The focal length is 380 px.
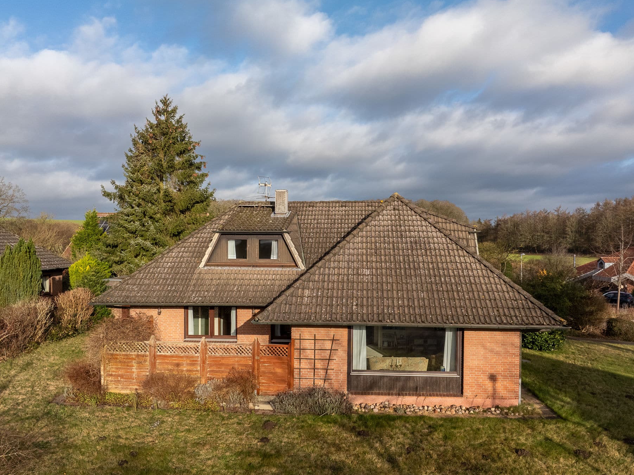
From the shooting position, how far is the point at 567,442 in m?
8.47

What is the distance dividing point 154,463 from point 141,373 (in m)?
3.67

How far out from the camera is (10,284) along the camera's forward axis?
20294 millimetres

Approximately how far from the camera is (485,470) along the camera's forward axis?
745 cm

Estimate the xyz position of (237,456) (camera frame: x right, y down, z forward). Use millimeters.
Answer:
(-1688, 4654, 8022)

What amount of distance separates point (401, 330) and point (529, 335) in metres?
10.6

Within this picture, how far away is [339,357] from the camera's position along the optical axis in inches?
414

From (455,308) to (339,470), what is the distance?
5.05 meters

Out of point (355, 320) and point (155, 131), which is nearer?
point (355, 320)

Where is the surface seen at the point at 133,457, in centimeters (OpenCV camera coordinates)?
(-383, 462, 799)

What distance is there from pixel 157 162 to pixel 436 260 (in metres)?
22.9

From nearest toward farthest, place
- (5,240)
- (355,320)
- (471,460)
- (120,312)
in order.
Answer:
(471,460) → (355,320) → (120,312) → (5,240)

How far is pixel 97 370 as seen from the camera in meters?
11.2

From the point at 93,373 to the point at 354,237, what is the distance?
8836 millimetres

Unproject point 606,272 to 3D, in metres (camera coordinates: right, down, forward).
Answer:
(30.70, 3.74, 39.12)

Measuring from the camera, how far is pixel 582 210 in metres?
64.4

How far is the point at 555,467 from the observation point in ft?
24.6

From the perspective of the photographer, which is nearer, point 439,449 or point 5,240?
point 439,449

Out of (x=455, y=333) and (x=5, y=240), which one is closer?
(x=455, y=333)

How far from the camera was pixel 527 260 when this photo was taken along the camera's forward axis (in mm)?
51932

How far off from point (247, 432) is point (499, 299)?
7469 mm

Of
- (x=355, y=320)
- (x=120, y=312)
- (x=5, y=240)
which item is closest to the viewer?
(x=355, y=320)

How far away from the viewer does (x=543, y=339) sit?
17023 millimetres
